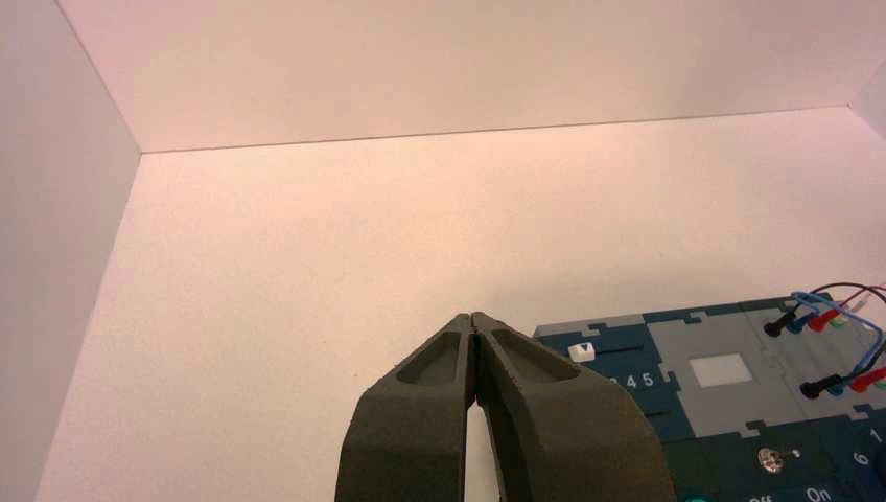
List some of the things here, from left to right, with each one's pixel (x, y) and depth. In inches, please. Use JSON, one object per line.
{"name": "black banana plug", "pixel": [773, 328], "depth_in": 15.8}
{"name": "black banana plug", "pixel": [811, 390], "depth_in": 14.5}

